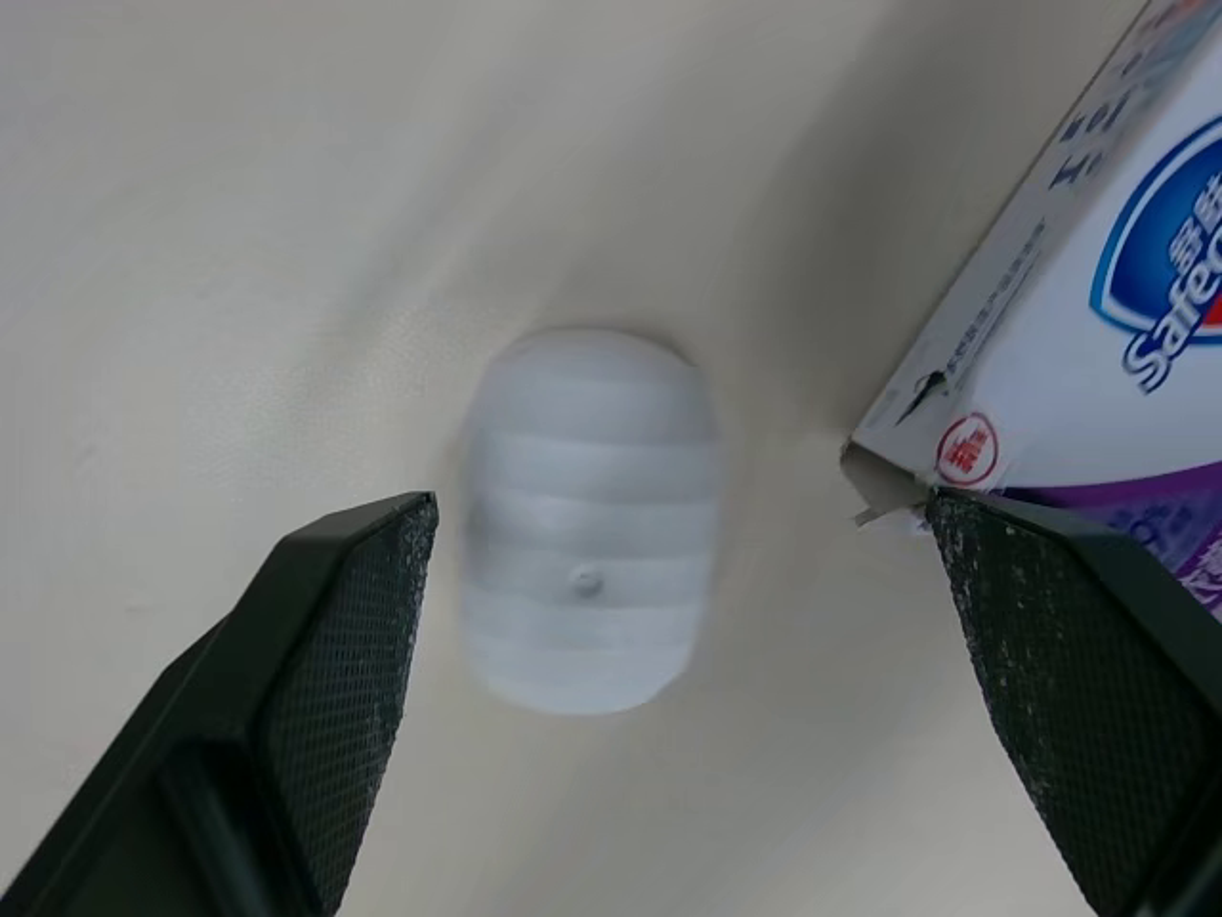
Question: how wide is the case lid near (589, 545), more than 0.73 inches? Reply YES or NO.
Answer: YES

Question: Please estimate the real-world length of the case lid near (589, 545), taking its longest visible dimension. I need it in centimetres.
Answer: 6.5 centimetres

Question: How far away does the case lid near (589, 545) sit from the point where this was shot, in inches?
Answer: 4.9 inches

